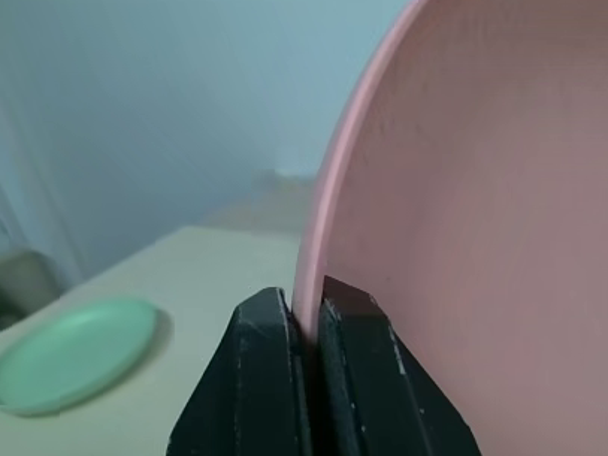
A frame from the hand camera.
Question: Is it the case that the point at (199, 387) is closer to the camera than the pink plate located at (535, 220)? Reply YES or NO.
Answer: YES.

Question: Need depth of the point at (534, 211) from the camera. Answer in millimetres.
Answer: 140

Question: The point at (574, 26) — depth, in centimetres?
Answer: 14.2

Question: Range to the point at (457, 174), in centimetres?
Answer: 12.7

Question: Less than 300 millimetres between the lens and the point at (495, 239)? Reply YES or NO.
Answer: YES.

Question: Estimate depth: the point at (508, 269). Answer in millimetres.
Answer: 133

